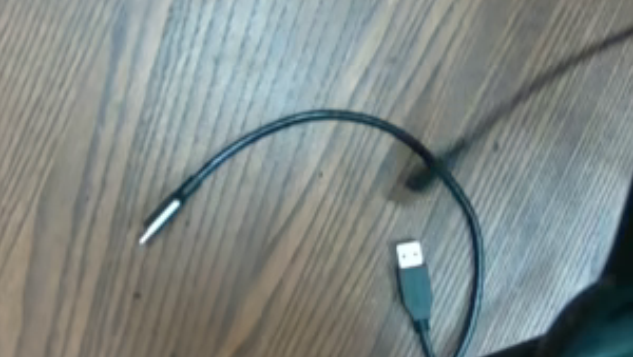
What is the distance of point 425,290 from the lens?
1.191 ft

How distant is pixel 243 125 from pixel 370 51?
0.077 m

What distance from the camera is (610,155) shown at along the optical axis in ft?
1.195

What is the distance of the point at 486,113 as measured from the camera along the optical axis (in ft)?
1.191

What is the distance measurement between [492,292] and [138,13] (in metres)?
0.238

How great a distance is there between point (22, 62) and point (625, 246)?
33.7 centimetres

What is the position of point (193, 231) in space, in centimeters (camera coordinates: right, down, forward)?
(-6.5, 2.8, 36.3)

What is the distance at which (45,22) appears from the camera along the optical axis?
1.181 ft

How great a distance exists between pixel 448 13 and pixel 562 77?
0.229 ft

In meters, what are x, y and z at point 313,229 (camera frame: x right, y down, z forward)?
(-0.001, 0.027, 0.364)

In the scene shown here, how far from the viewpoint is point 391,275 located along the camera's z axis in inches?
14.37

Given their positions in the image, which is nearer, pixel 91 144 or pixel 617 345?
pixel 617 345

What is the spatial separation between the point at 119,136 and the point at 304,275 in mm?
122

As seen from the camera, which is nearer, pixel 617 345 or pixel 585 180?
pixel 617 345

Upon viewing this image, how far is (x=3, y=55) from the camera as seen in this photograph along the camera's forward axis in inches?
14.19

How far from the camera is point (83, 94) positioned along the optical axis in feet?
1.185

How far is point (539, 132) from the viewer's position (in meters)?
0.364

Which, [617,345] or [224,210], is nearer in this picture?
[617,345]

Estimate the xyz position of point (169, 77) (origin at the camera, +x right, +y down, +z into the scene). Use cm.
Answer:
(-7.7, -5.3, 36.1)

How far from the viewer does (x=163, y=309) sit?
0.364 m

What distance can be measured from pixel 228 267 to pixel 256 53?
0.113 m
